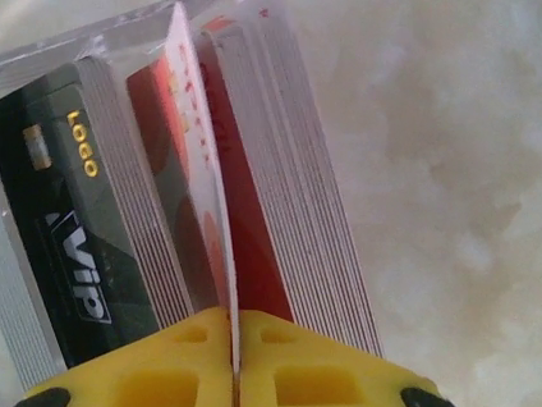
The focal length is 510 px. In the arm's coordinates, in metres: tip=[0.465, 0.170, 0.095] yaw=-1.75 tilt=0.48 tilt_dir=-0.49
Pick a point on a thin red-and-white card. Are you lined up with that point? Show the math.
Thin red-and-white card: at (200, 114)
Going straight down, the gripper lands at: (196, 249)
Gap right in the picture ≈ -0.007 m
Gap up in the picture ≈ 0.042 m
Picture right, in the arm's axes = (cos(yaw), sin(yaw)) = (cos(-1.75), sin(-1.75)) = (-0.178, -0.984)
Picture up, in the arm's axes = (-sin(yaw), cos(yaw)) = (0.984, -0.178)
Move = gap right × picture right + gap up × picture up = -0.007 × (-0.178, -0.984) + 0.042 × (0.984, -0.178) = (0.043, -0.001) m
Goal = tip + move = (0.465, 0.170) + (0.043, -0.001) = (0.508, 0.169) m
Length of the move = √(0.043² + (-0.001)²) = 0.043 m
Lined up (within 0.02 m)? 0.043 ≥ 0.02, so no
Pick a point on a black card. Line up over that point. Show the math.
Black card: at (72, 216)
Going straight down, the gripper lands at: (196, 249)
Gap right in the picture ≈ -0.033 m
Gap up in the picture ≈ 0.019 m
Picture right, in the arm's axes = (cos(yaw), sin(yaw)) = (cos(-1.75), sin(-1.75)) = (-0.178, -0.984)
Picture up, in the arm's axes = (-sin(yaw), cos(yaw)) = (0.984, -0.178)
Move = gap right × picture right + gap up × picture up = -0.033 × (-0.178, -0.984) + 0.019 × (0.984, -0.178) = (0.025, 0.029) m
Goal = tip + move = (0.465, 0.170) + (0.025, 0.029) = (0.490, 0.199) m
Length of the move = √(0.025² + 0.029²) = 0.038 m
Lined up before the move (within 0.02 m)? 0.038 ≥ 0.02, so no
